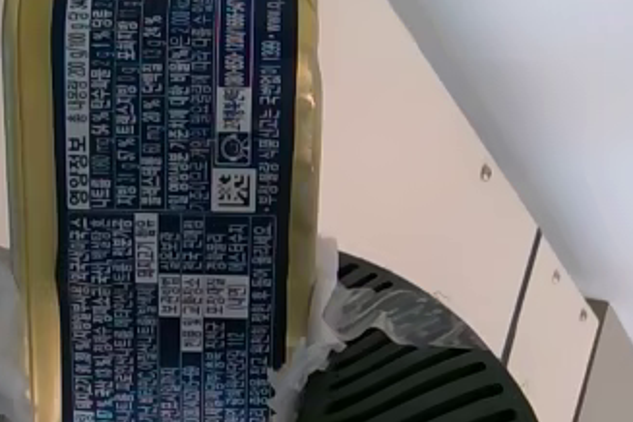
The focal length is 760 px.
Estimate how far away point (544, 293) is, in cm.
83.4
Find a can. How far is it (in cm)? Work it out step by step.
Pixel: (165, 99)
Endpoints: (10, 221), (316, 221)
Span in pixels = 316 - 10 = 306 px
Actual span ≈ 4.6 cm
Distance = focal length × actual span / span in pixels = 760 × 4.6 / 306 = 11.4 cm
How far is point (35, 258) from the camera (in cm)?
11.5
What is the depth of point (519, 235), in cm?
77.6
